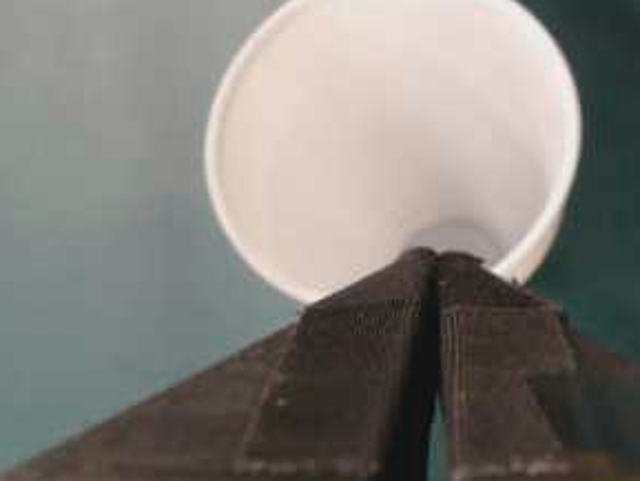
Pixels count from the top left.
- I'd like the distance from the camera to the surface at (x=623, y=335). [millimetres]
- Somewhere near 329 mm.
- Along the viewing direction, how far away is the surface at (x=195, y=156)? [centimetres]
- Approximately 38.0 cm.
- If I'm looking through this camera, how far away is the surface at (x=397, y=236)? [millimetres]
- Close to 344 mm.
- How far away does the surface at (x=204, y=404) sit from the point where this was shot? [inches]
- It's 3.3 in away.
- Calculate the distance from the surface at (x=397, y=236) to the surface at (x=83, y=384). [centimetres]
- Best guess: 8.9 cm.
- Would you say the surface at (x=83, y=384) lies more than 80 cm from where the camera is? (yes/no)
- No
